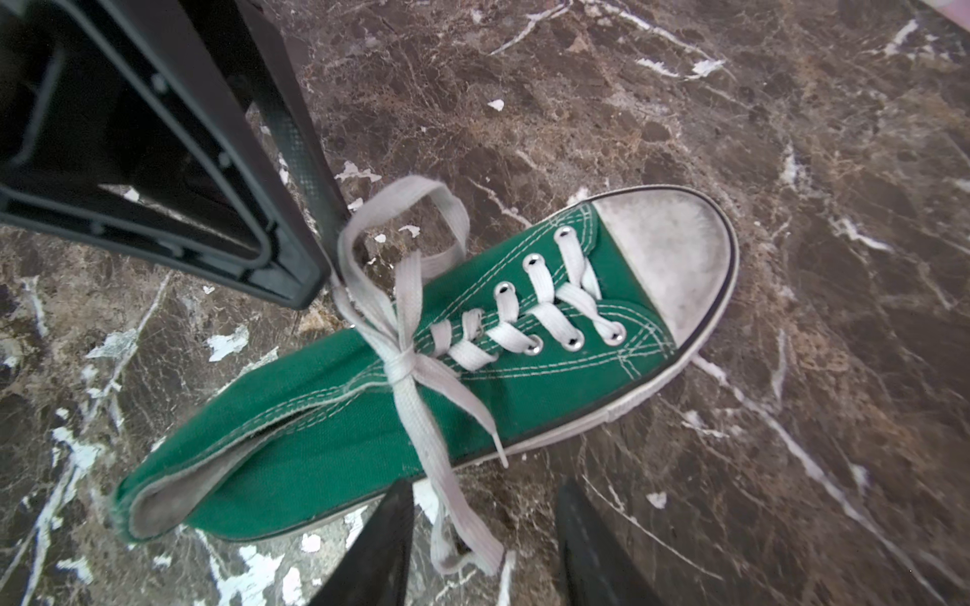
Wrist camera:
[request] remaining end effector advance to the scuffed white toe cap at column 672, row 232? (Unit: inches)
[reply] Something like 3.2in.
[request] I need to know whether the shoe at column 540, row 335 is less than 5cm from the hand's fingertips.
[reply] No
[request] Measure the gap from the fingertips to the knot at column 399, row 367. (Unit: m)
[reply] 0.044m away.
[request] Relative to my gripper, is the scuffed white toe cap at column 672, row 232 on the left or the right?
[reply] That's right.
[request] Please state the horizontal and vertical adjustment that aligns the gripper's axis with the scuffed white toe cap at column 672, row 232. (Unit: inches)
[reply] Move the gripper 3.3in right and 1.9in up.
